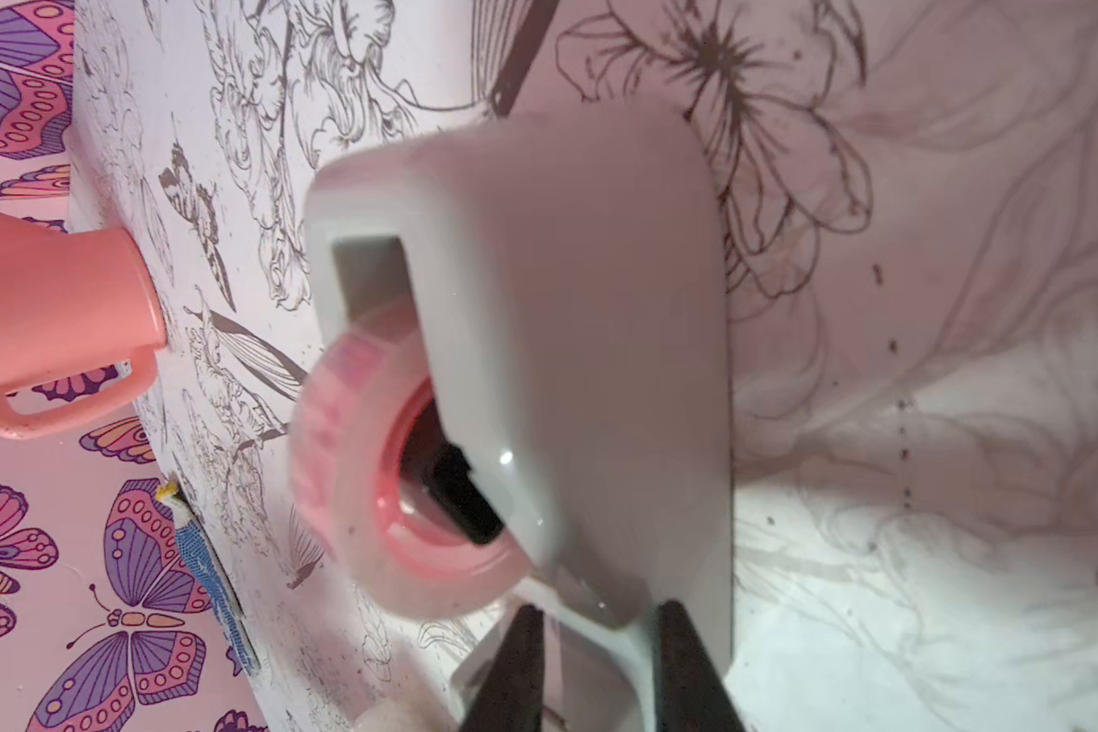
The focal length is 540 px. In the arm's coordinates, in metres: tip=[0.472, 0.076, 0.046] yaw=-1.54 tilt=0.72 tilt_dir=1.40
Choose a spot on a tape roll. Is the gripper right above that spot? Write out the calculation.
Tape roll: pixel (390, 541)
Going straight down, the gripper lands at: (603, 634)
Error right in the picture: about -0.017 m
Error up in the picture: about 0.027 m
Picture right, in the arm's axes = (cos(yaw), sin(yaw)) = (cos(-1.54), sin(-1.54)) = (0.031, -1.000)
Picture up, in the arm's axes = (-sin(yaw), cos(yaw)) = (1.000, 0.031)
Move = error right * picture right + error up * picture up = -0.017 * (0.031, -1.000) + 0.027 * (1.000, 0.031) = (0.026, 0.018) m
Target = tip + move = (0.472, 0.076) + (0.026, 0.018) = (0.498, 0.094) m
Length of the move = sqrt(0.026^2 + 0.018^2) = 0.032 m
Lined up (within 0.02 m)? 0.032 >= 0.02, so no
